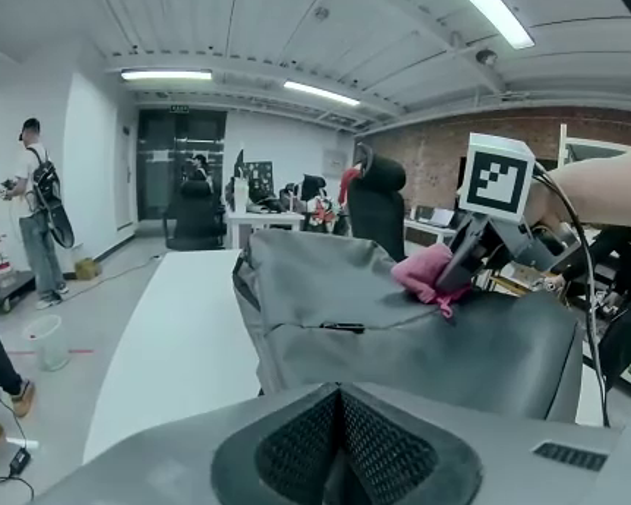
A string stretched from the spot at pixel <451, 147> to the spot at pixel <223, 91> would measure 3.9 m.
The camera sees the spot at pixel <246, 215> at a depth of 1.7 m.
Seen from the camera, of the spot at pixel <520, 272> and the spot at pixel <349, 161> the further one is the spot at pixel <349, 161>.
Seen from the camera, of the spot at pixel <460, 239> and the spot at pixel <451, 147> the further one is the spot at pixel <451, 147>.
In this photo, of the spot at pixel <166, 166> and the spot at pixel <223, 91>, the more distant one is the spot at pixel <166, 166>.
